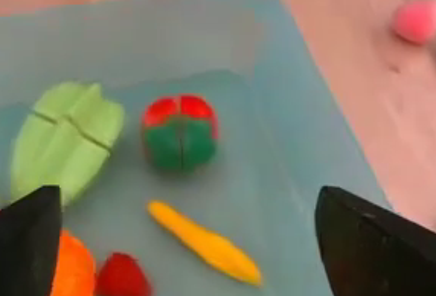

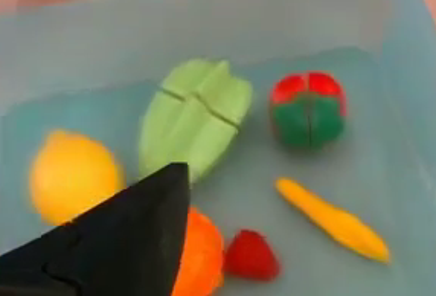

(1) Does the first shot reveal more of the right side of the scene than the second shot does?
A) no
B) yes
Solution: B
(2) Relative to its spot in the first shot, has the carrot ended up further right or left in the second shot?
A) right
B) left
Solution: A
